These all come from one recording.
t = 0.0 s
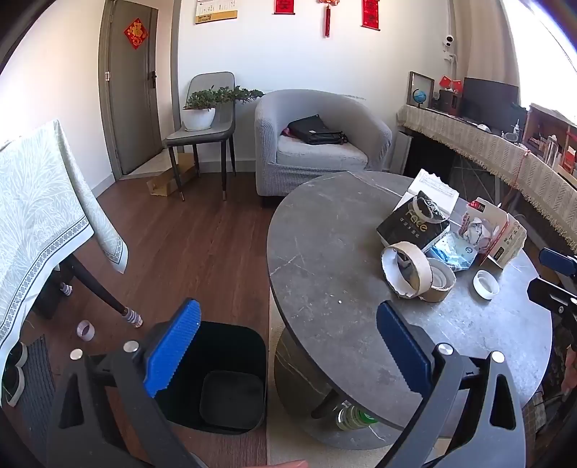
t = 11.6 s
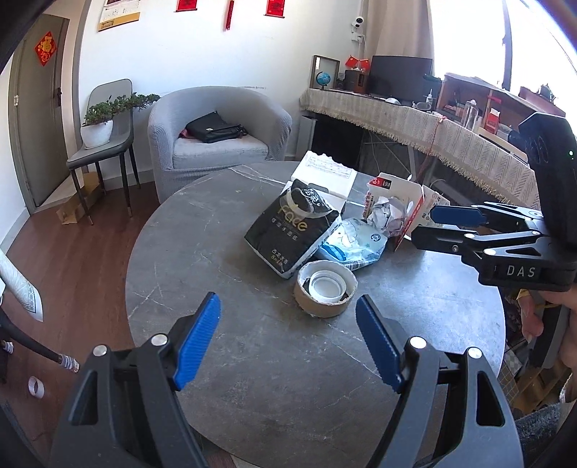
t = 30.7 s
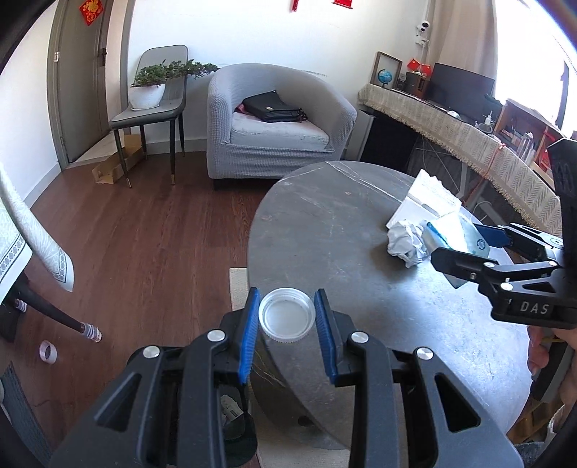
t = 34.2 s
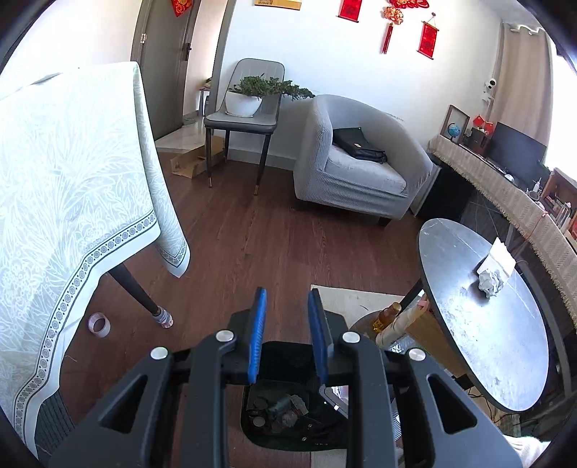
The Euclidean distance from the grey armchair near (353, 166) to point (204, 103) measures 2.733 meters.
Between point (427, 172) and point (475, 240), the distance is 0.731 meters.
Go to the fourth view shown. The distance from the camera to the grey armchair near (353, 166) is 1.039 meters.
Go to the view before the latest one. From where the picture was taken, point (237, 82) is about 1.017 meters away.
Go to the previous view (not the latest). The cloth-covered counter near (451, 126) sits 0.752 meters from the camera.
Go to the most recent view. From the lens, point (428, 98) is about 1.197 meters away.
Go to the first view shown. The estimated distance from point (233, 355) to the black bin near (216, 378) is 0.150 meters.
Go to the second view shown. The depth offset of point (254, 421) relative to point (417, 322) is -0.067 meters.
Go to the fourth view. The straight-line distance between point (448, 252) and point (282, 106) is 1.442 meters.
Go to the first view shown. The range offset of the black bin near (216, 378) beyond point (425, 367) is 0.486 meters.
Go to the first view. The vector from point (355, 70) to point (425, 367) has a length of 1.777 meters.
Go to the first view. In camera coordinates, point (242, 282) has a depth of 0.856 meters.
